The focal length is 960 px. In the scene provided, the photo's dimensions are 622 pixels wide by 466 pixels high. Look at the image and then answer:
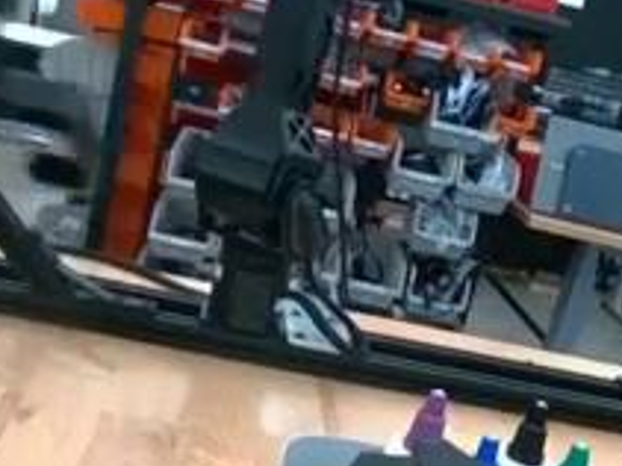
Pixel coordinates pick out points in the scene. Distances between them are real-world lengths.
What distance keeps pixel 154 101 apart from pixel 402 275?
2.671 feet

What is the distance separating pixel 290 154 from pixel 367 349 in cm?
16.4

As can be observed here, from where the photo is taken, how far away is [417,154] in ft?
7.59

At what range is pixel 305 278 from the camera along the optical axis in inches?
27.90

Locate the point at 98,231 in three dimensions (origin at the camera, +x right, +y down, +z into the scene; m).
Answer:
(-0.594, 0.000, 2.677)

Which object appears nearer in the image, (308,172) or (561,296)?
(308,172)

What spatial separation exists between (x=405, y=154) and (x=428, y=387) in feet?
5.38

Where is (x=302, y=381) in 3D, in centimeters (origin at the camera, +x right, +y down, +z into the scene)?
(-0.7, 10.8, 68.2)

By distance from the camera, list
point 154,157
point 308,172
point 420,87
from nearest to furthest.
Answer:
point 308,172
point 420,87
point 154,157

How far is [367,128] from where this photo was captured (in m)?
2.31

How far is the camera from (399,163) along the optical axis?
2303mm

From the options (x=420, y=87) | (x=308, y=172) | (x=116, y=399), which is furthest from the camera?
(x=420, y=87)

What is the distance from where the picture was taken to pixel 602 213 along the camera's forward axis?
91.98 inches

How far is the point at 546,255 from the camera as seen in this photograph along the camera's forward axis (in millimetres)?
2810

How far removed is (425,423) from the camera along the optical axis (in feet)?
1.18

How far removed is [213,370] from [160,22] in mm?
2027

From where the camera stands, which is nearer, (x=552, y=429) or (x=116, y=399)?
(x=116, y=399)

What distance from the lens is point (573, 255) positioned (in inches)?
101.95

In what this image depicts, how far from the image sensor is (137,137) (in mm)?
2610

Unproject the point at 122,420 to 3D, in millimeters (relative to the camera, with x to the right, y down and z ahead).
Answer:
(-112, 111, 557)

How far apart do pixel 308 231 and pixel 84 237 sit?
2105mm

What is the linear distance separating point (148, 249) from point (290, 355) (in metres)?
1.77
